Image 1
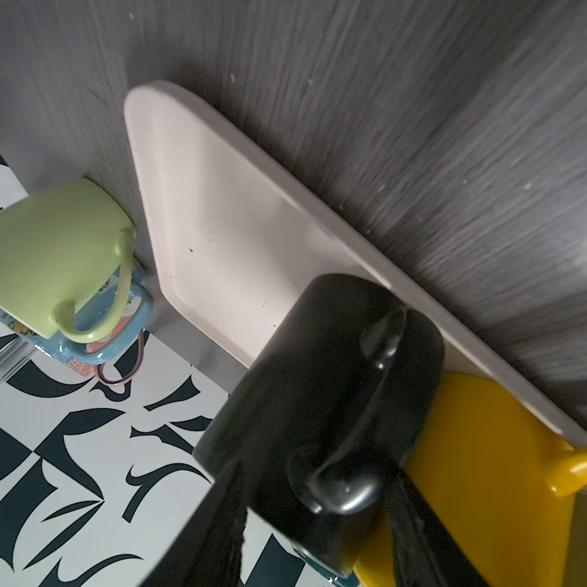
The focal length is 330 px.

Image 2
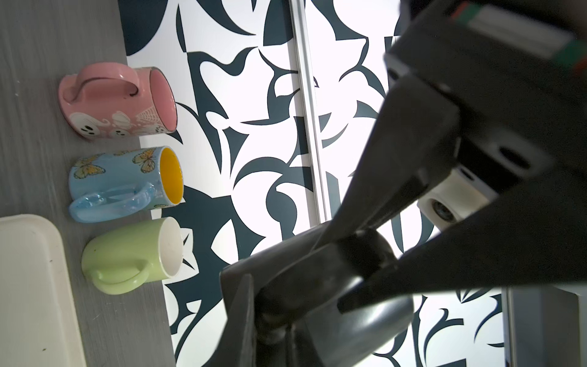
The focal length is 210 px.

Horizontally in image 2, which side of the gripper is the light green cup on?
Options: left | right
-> left
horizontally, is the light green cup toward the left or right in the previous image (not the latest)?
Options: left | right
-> left
